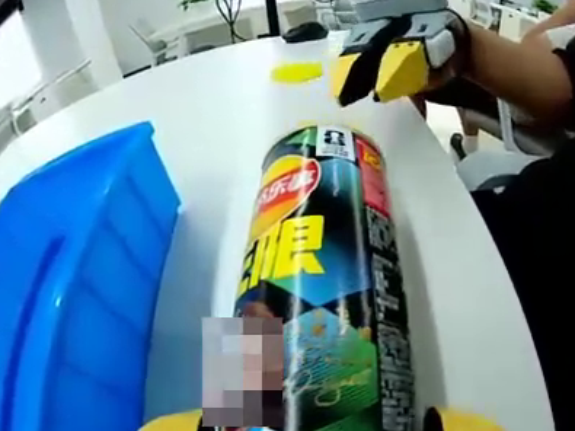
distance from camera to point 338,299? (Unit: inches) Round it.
3in.
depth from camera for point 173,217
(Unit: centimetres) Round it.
21cm.
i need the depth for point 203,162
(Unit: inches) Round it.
11in.
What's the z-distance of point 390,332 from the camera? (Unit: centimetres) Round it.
8cm.
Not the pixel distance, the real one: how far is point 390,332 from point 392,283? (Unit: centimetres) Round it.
2cm.
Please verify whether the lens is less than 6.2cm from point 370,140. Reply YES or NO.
NO.
